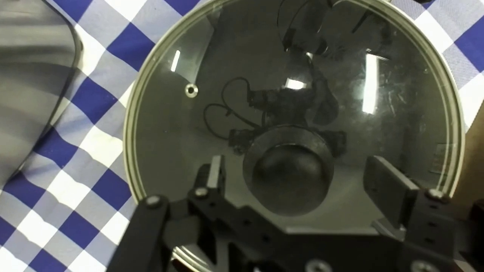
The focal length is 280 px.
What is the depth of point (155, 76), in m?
0.205
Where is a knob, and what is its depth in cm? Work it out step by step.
Pixel: (290, 177)
Opposite edges: (273, 212), (301, 127)
Span in the image = sqrt((301 - 273)^2 + (212 - 127)^2) = 89 px
Actual span ≈ 5.6 cm
Distance from the camera = focal length * actual span / span in the image = 280 * 5.6 / 89 = 17.6 cm
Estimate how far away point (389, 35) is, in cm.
18.3
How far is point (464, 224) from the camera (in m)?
0.112
